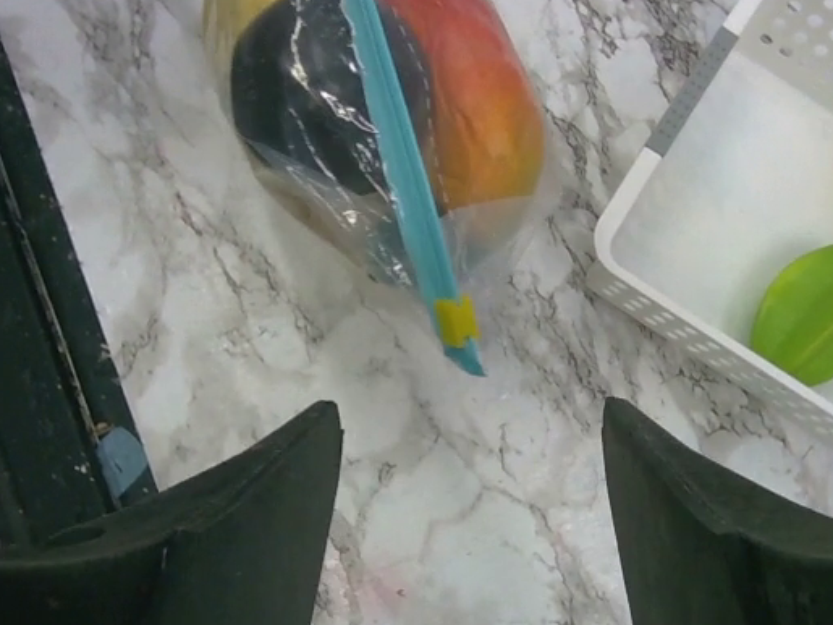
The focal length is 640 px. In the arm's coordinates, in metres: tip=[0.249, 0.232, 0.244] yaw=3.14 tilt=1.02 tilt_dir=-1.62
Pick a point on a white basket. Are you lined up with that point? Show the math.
White basket: pixel (816, 73)
Where the gripper would land if it went straight down: (458, 418)
Offset right in the picture ≈ 0.223 m
Offset up in the picture ≈ 0.210 m
Picture right, in the arm's axes = (cos(yaw), sin(yaw)) = (cos(3.14), sin(3.14)) = (-1.000, 0.002)
Picture up, in the arm's axes = (-sin(yaw), cos(yaw)) = (-0.002, -1.000)
Move = offset right × picture right + offset up × picture up = 0.223 × (-1.000, 0.002) + 0.210 × (-0.002, -1.000) = (-0.223, -0.210) m
New position = tip + move = (0.249, 0.232) + (-0.223, -0.210) = (0.026, 0.022) m
Length of the move = √((-0.223)² + (-0.210)²) = 0.306 m
Lined up (within 0.02 m)? 0.306 ≥ 0.02, so no
